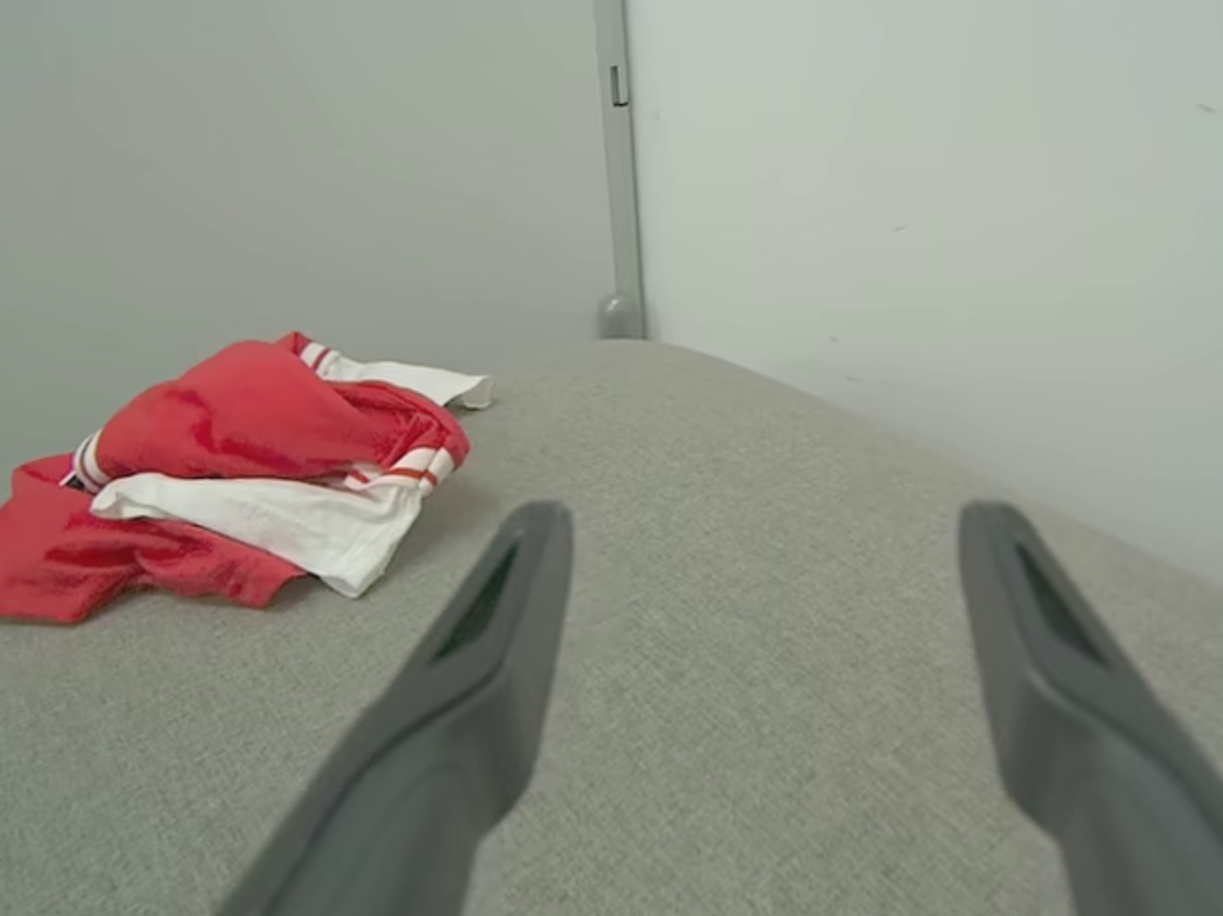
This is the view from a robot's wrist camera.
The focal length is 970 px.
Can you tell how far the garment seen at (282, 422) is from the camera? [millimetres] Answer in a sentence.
Seen from the camera, the garment seen at (282, 422) lies at a depth of 419 millimetres.
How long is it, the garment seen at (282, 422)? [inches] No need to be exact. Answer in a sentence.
The object referred to as the garment seen at (282, 422) is roughly 8 inches long.
